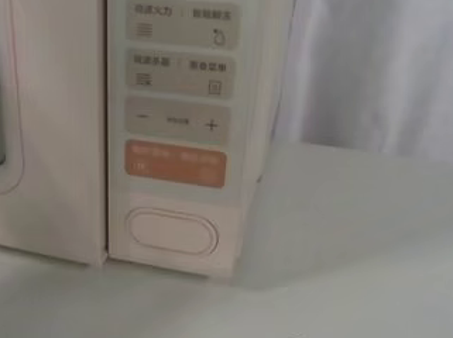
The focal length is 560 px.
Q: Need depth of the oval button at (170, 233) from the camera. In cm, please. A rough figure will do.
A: 34 centimetres.
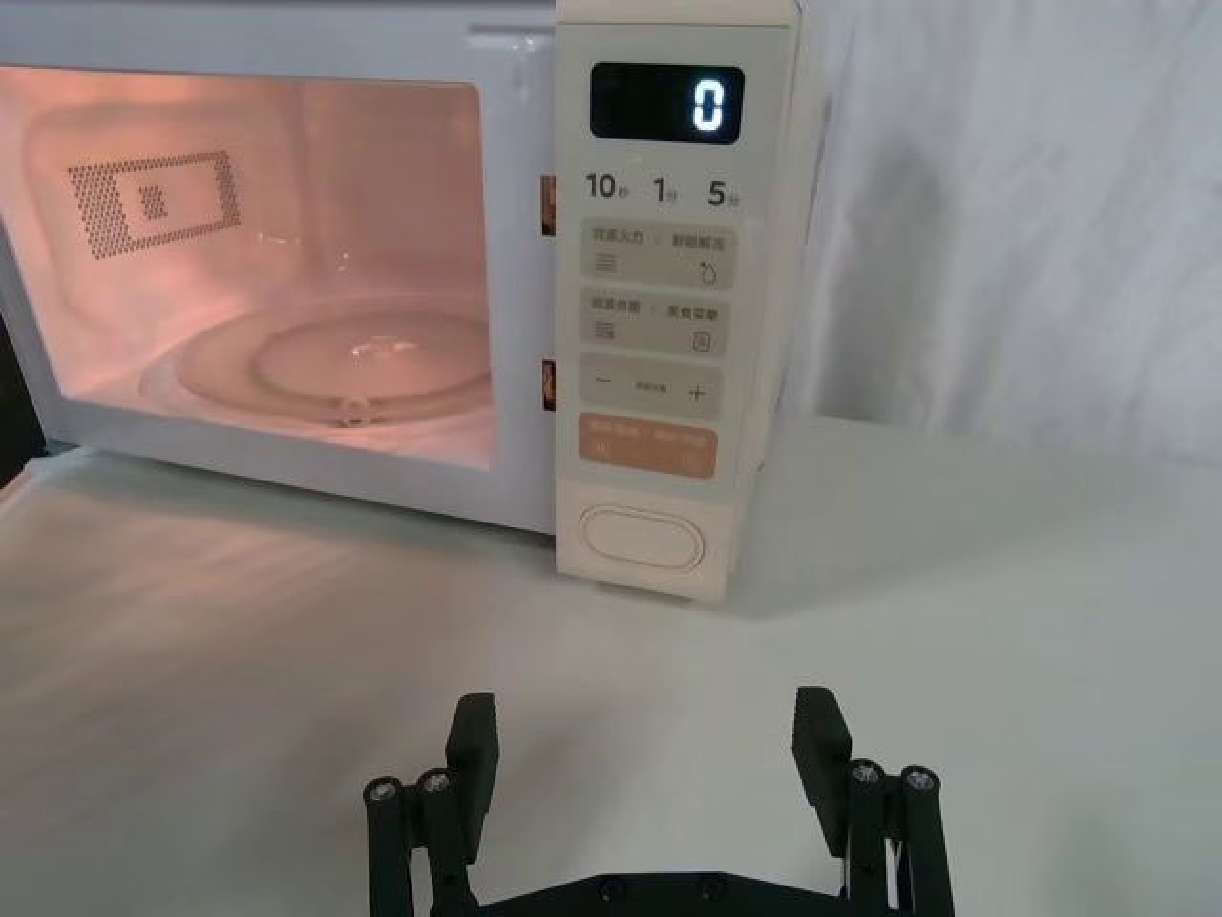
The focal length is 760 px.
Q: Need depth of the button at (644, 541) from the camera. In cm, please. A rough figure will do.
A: 34 centimetres.
